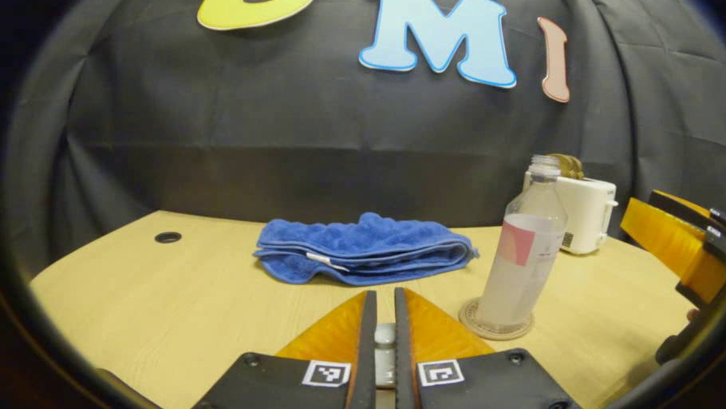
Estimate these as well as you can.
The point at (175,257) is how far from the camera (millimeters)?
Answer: 344
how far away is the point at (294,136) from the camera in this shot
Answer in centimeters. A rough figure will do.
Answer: 49
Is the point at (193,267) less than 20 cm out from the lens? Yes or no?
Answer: No
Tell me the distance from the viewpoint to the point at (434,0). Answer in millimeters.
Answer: 410
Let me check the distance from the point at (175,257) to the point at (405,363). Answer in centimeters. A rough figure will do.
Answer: 43
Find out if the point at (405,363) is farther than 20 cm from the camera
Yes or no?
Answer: No
